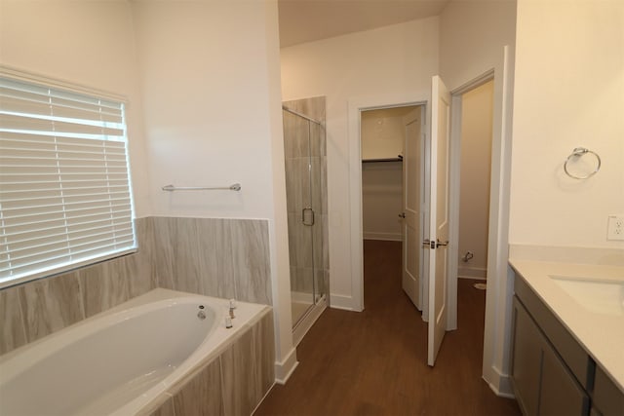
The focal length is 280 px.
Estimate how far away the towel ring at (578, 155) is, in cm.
155.1
